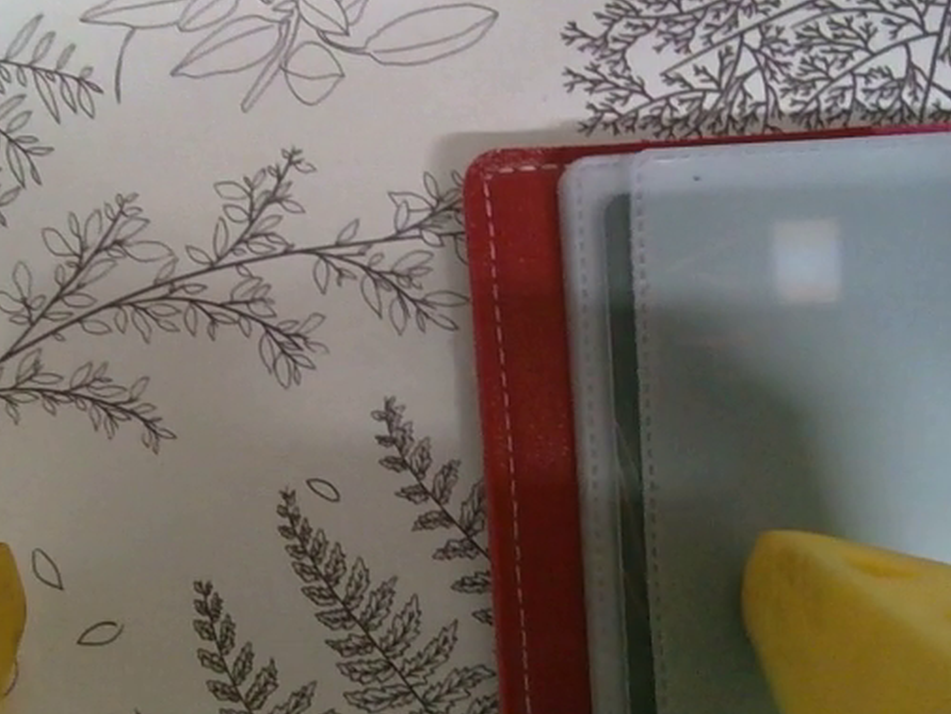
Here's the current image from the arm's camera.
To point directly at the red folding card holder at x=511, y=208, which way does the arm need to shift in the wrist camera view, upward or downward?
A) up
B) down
A)
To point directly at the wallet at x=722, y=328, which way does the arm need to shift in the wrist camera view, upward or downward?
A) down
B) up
B)
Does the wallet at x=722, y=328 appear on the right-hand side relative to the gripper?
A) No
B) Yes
B)
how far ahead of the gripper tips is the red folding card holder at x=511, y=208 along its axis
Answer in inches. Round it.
1 inch
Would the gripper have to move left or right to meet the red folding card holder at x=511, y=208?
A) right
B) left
A)
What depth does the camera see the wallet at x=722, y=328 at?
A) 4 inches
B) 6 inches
A)
